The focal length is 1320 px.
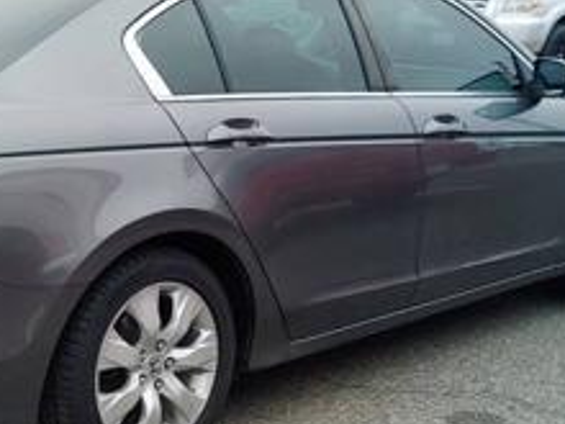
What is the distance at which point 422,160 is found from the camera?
463cm

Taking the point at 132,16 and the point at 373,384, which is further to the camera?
the point at 373,384

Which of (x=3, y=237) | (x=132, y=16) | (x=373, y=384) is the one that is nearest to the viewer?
(x=3, y=237)

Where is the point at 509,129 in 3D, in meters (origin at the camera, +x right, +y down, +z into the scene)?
(0.85, -0.31, 5.11)

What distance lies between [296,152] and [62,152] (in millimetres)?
916

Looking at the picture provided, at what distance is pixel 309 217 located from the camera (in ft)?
13.8

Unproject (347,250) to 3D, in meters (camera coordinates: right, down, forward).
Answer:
(0.21, 0.13, 4.37)

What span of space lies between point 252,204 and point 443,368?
4.63ft

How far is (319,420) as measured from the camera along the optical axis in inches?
174

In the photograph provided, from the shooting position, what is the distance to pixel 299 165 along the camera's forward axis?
13.6ft

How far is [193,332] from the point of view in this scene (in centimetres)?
389

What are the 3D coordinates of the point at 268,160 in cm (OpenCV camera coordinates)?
(-4, -16, 404)

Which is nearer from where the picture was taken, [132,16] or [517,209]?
[132,16]

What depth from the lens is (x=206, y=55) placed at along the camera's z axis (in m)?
4.05

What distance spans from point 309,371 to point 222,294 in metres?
1.11

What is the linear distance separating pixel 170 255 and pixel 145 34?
0.67 metres

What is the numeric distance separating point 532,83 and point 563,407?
4.34 ft

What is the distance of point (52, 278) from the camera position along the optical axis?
339cm

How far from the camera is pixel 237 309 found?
4.13 metres

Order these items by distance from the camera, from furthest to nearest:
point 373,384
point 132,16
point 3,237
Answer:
1. point 373,384
2. point 132,16
3. point 3,237

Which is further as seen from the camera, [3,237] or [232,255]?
[232,255]

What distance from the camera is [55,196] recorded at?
11.2 ft

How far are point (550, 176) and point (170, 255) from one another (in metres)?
2.10
